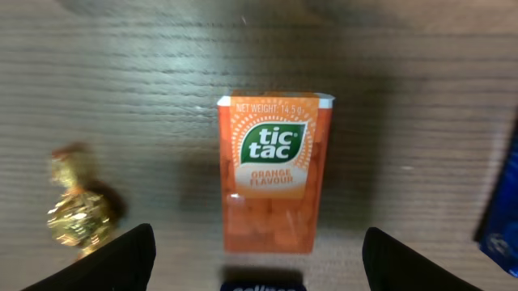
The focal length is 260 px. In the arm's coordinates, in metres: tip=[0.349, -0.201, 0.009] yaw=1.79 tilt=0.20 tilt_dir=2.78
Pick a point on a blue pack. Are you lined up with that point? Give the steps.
Blue pack: at (501, 218)
Where the gripper would land: (253, 233)
Offset right in the image ≈ 0.106 m
Offset up in the image ≈ -0.001 m
Image right, in the arm's axes = (cos(yaw), sin(yaw)) = (cos(1.79), sin(1.79)) = (-0.217, 0.976)
Image up, in the arm's axes = (-sin(yaw), cos(yaw)) = (-0.976, -0.217)
Move = offset right × image right + offset up × image up = 0.106 × (-0.217, 0.976) + (-0.001) × (-0.976, -0.217) = (-0.022, 0.104) m
Target = tip + move = (0.349, -0.201) + (-0.022, 0.104) = (0.327, -0.097) m
Length of the move = √((-0.022)² + 0.104²) = 0.106 m
Lined up (within 0.02 m)? 0.106 ≥ 0.02, so no
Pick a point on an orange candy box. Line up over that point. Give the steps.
Orange candy box: at (275, 175)
Where the gripper would land: (253, 233)
Offset right in the image ≈ 0.008 m
Offset up in the image ≈ 0.025 m
Image right, in the arm's axes = (cos(yaw), sin(yaw)) = (cos(1.79), sin(1.79)) = (-0.217, 0.976)
Image up, in the arm's axes = (-sin(yaw), cos(yaw)) = (-0.976, -0.217)
Move = offset right × image right + offset up × image up = 0.008 × (-0.217, 0.976) + 0.025 × (-0.976, -0.217) = (-0.026, 0.002) m
Target = tip + move = (0.349, -0.201) + (-0.026, 0.002) = (0.323, -0.199) m
Length of the move = √((-0.026)² + 0.002²) = 0.026 m
Lined up before moving (within 0.02 m)? 0.026 ≥ 0.02, so no
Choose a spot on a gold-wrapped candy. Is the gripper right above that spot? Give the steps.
Gold-wrapped candy: at (77, 212)
Where the gripper would land: (253, 233)
Offset right in the image ≈ -0.067 m
Offset up in the image ≈ 0.010 m
Image right, in the arm's axes = (cos(yaw), sin(yaw)) = (cos(1.79), sin(1.79)) = (-0.217, 0.976)
Image up, in the arm's axes = (-sin(yaw), cos(yaw)) = (-0.976, -0.217)
Move = offset right × image right + offset up × image up = -0.067 × (-0.217, 0.976) + 0.010 × (-0.976, -0.217) = (0.005, -0.068) m
Target = tip + move = (0.349, -0.201) + (0.005, -0.068) = (0.354, -0.269) m
Length of the move = √(0.005² + (-0.068)²) = 0.068 m
Lined up (within 0.02 m)? 0.068 ≥ 0.02, so no
